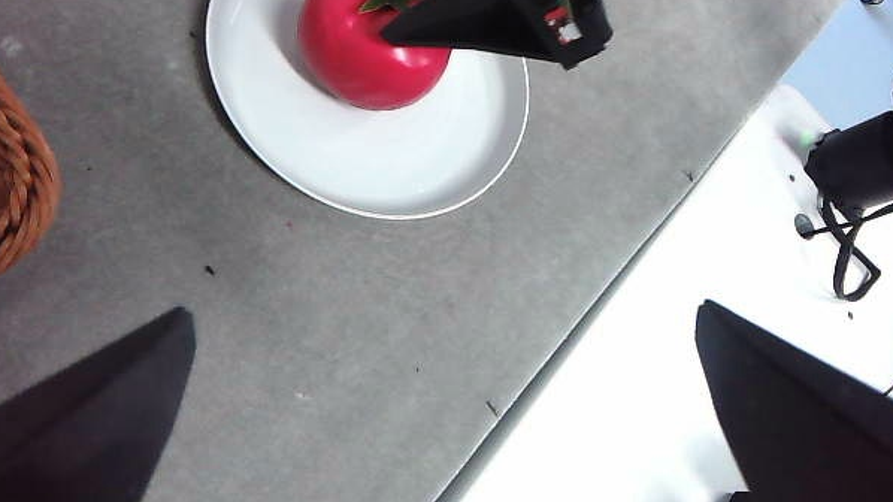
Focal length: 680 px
(1) Tell me the horizontal and vertical moves to align the end effector with the tomato at pixel (369, 30).
a: 0.039 m to the left / 0.015 m up b: 0.039 m to the right / 0.015 m up
Solution: a
(2) For alignment with the plate at pixel (347, 174), is a left correction of the hand required?
a: No b: Yes
Solution: b
